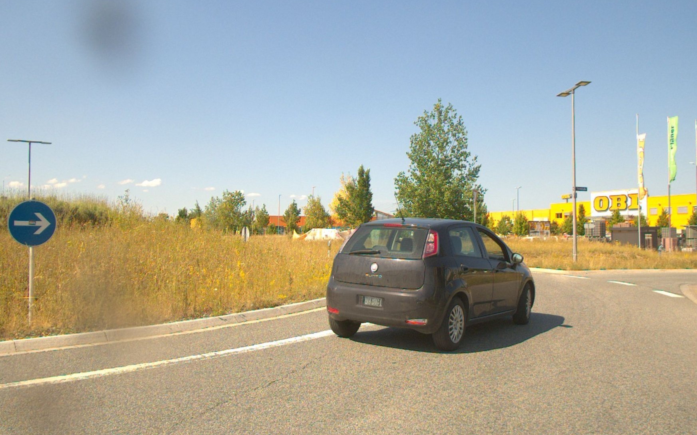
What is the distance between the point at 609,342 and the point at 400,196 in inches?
1656

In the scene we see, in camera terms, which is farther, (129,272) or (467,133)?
(467,133)

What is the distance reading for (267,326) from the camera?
29.3 ft

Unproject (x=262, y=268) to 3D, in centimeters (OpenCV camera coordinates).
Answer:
(-185, 104, 1391)

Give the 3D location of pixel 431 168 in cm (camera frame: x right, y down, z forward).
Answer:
(658, -371, 5111)

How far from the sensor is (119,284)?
10.7 meters

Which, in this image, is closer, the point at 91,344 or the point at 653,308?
the point at 91,344

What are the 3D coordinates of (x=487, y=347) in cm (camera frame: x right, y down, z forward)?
(165, 146, 767)

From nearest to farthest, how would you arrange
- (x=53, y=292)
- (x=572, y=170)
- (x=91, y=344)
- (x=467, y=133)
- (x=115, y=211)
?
(x=91, y=344), (x=53, y=292), (x=115, y=211), (x=572, y=170), (x=467, y=133)

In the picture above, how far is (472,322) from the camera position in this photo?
7861mm

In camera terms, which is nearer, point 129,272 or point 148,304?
point 148,304

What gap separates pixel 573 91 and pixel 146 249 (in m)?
19.3

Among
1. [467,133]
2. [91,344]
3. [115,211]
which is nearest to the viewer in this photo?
[91,344]

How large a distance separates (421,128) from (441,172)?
18.6 ft

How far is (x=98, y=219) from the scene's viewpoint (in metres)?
17.0

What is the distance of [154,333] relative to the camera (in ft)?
26.8

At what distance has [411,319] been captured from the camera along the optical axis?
6.89m

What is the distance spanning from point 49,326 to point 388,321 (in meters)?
4.43

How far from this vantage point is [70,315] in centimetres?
831

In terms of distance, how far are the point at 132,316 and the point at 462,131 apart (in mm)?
42803

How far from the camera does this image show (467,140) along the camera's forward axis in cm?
4891

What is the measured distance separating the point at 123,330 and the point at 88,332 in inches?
18.7

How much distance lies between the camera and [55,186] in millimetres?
16066
